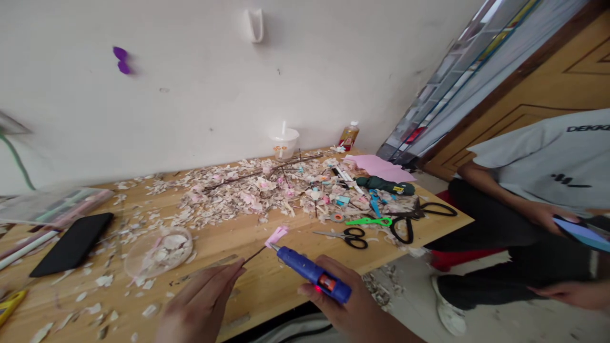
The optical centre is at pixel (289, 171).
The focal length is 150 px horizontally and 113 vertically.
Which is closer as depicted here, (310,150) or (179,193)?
(179,193)

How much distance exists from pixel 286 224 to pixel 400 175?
1.622 feet

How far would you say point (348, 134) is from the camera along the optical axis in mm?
659

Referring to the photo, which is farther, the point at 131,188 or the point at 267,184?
the point at 131,188

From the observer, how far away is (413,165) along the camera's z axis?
5.750 ft

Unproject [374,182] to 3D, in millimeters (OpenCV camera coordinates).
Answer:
(288, 51, 511)

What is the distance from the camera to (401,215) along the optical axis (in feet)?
1.464

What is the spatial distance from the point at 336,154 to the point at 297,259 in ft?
1.998

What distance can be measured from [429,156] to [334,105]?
5.299 feet

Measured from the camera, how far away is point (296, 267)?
197mm

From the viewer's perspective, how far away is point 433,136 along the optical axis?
1.445 metres

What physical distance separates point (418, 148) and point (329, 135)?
4.744ft

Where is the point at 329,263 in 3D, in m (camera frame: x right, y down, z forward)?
(0.057, 0.174, 0.216)

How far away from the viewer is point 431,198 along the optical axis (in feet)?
1.671

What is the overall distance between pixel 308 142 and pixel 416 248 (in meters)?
0.589

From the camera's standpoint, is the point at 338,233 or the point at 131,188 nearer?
the point at 338,233

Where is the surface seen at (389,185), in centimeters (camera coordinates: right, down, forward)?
(33.0, 6.3, 49.7)

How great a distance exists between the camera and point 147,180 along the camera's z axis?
54.5 cm

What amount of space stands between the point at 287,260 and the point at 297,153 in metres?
0.576

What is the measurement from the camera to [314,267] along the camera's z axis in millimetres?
188

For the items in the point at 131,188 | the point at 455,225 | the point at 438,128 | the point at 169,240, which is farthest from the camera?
the point at 438,128

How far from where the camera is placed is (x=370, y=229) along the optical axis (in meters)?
0.408

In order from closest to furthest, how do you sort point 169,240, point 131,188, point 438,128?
point 169,240
point 131,188
point 438,128
